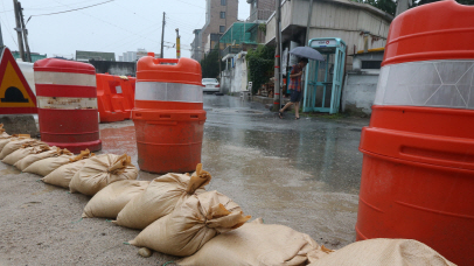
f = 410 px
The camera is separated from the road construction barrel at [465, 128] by 1.11 metres.
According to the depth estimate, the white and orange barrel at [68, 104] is 2.86 metres from the camera.
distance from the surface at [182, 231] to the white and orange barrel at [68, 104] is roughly 1.92 metres
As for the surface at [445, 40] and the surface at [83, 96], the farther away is the surface at [83, 96].
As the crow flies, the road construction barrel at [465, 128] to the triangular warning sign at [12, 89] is 3.38 metres.
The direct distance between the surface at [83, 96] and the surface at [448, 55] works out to 2.48 metres.
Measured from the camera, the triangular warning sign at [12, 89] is 3.33 metres away.
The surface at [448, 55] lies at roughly 1.12 metres from the camera.
